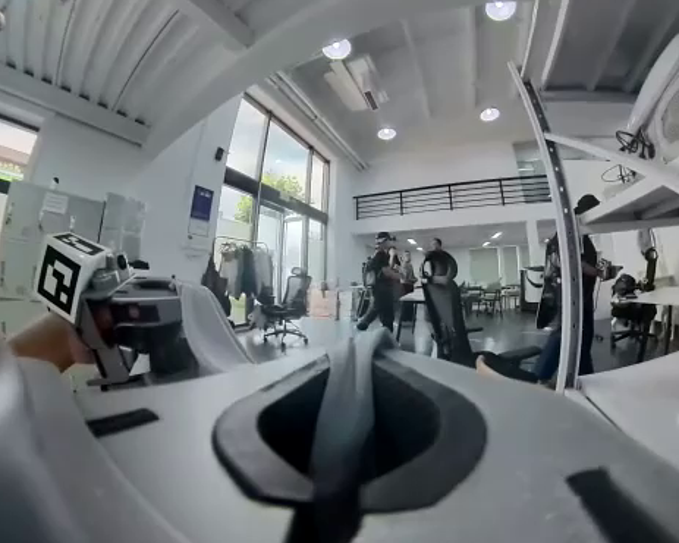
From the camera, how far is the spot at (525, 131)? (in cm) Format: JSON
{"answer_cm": 427.1}

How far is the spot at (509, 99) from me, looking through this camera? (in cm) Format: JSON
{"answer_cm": 412.3}

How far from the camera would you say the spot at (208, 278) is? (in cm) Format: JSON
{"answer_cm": 282.7}

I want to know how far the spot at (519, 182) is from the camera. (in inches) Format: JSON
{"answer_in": 182.6}

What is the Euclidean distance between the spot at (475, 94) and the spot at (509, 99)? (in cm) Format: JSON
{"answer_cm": 113.3}

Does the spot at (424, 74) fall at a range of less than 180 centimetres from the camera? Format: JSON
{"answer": false}

